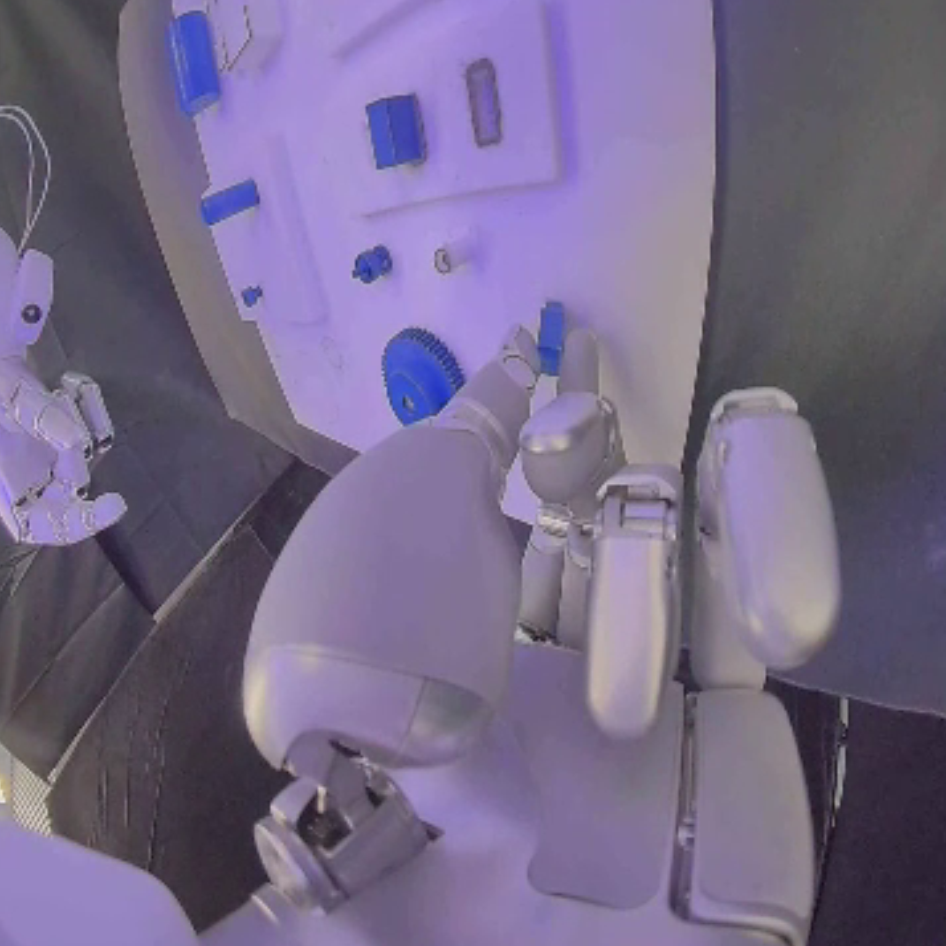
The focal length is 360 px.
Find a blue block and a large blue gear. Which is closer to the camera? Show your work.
Blue block: at (396, 136), depth ≈ 11.6 cm
Large blue gear: at (420, 374), depth ≈ 19.2 cm
Compare the depths: 11.6 < 19.2
Closer to the camera: blue block
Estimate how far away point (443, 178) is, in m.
0.132
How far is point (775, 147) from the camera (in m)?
0.077
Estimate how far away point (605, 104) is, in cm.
9.4
